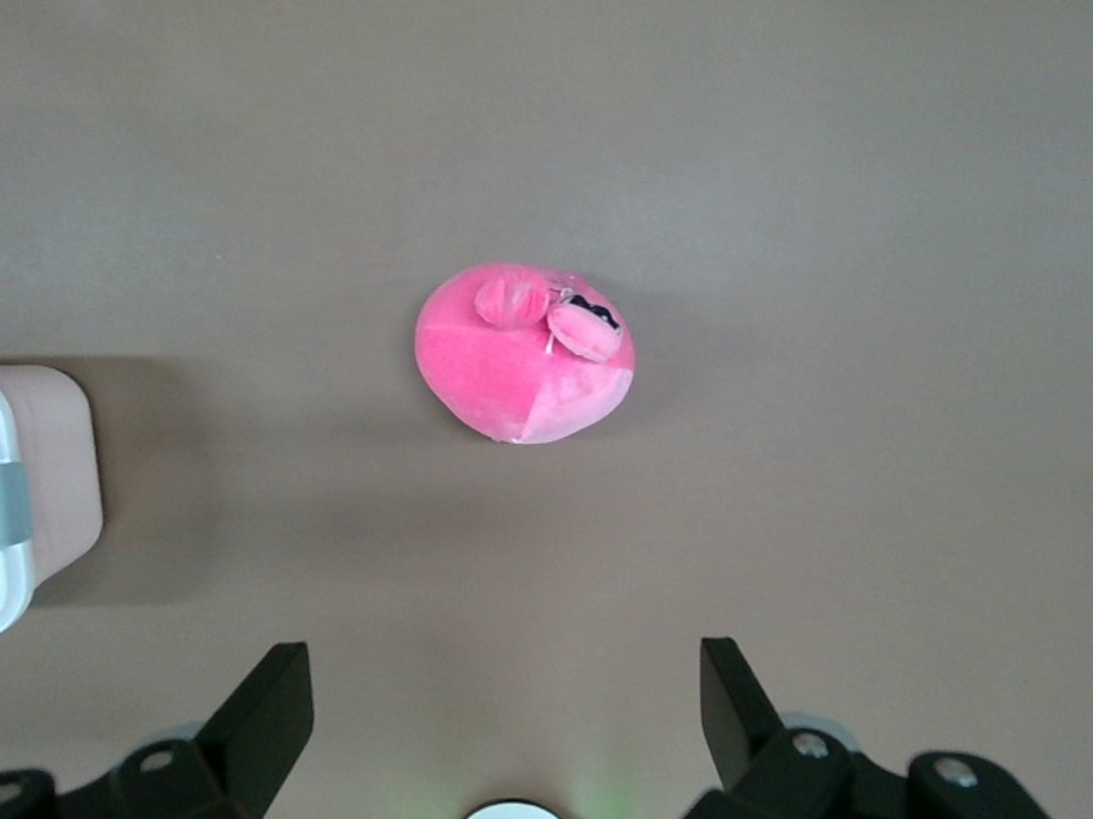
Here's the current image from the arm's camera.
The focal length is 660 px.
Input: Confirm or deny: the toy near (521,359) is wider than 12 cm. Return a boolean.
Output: true
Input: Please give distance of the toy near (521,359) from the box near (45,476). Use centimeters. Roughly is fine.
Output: I'd say 43 cm.
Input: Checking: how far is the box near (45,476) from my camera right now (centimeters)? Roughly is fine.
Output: I'd estimate 56 cm.
